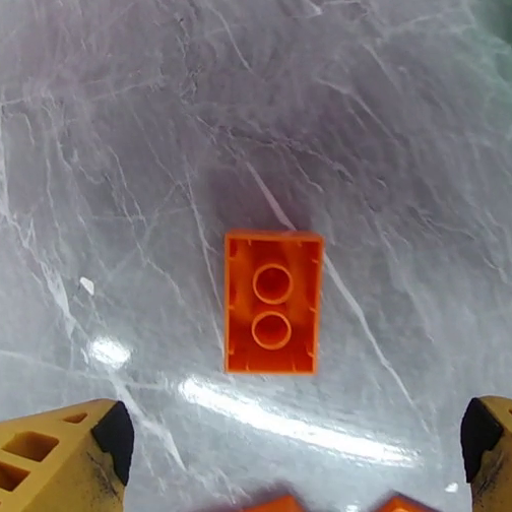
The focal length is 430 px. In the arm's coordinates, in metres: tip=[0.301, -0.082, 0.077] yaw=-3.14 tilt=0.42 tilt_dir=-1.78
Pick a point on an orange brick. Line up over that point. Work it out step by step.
Orange brick: at (272, 316)
Going straight down, the gripper lands at: (291, 349)
Gap right in the image ~ -0.006 m
Gap up in the image ~ 0.012 m
Image right, in the arm's axes = (cos(yaw), sin(yaw)) = (cos(-3.14), sin(-3.14)) = (-1.000, -0.002)
Image up, in the arm's axes = (-sin(yaw), cos(yaw)) = (0.002, -1.000)
Move = gap right * image right + gap up * image up = -0.006 * (-1.000, -0.002) + 0.012 * (0.002, -1.000) = (0.006, -0.012) m
Goal = tip + move = (0.301, -0.082) + (0.006, -0.012) = (0.307, -0.094) m
Distance to move = sqrt(0.006**2 + (-0.012)**2) = 0.013 m
Lined up before moving (within 0.02 m)? 0.013 < 0.02, so yes
